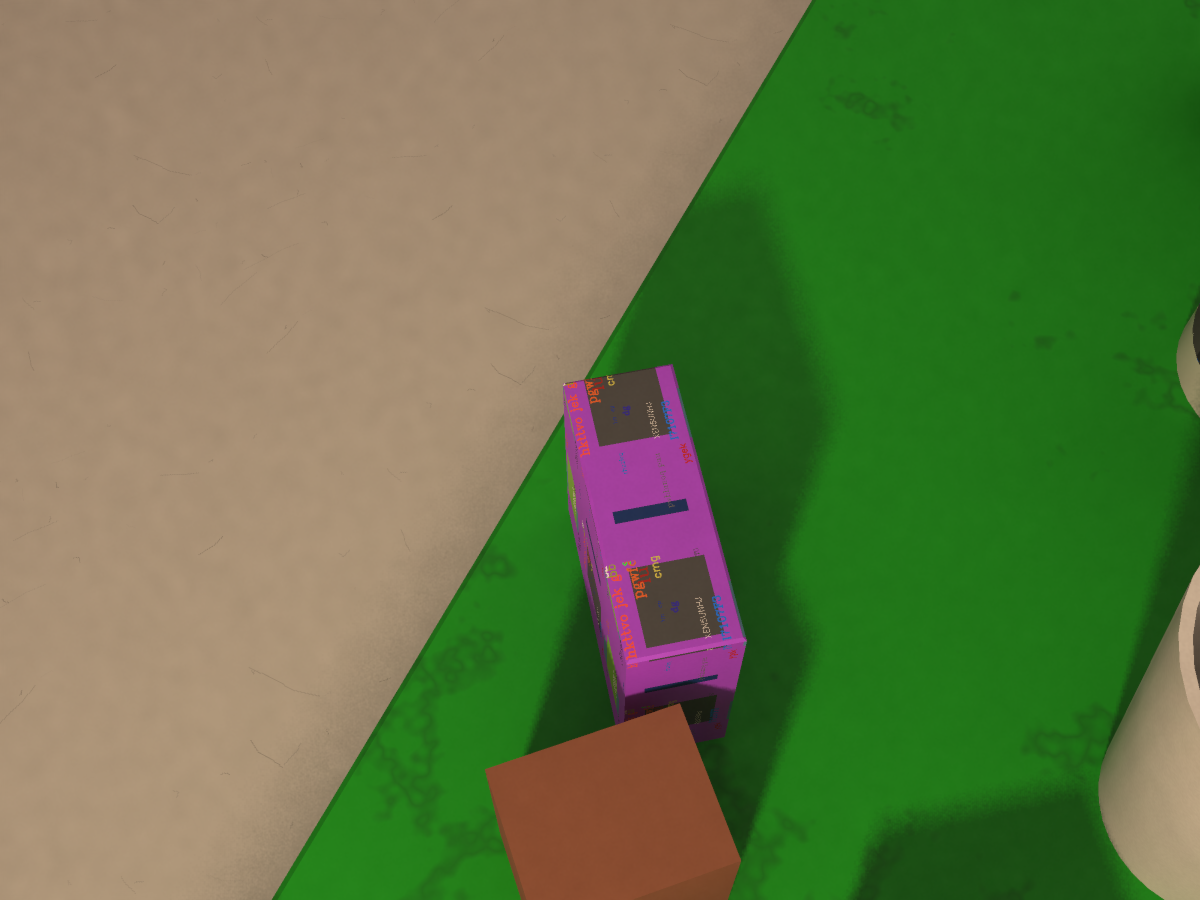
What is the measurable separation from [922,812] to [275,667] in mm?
861

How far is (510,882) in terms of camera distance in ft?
1.300

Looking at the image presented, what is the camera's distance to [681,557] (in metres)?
0.359

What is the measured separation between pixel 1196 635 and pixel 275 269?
43.88 inches

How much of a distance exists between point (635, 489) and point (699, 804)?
7.6 cm

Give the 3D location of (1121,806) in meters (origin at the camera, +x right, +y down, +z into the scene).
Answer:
(0.132, 0.090, 0.382)

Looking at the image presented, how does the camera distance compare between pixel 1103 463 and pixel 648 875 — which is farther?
pixel 1103 463

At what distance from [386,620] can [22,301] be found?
18.30 inches

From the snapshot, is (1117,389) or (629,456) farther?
(1117,389)

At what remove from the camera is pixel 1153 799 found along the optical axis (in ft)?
1.163

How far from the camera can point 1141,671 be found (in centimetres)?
42.4

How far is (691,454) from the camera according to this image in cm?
37.3

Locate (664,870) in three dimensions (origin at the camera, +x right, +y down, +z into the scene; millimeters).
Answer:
(15, 95, 339)

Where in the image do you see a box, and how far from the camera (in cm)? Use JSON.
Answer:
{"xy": [651, 551], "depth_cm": 36.0}

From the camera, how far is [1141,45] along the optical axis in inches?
21.05

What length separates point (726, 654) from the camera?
0.355 m

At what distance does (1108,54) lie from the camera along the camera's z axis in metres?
0.533

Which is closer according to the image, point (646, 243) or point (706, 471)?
point (706, 471)
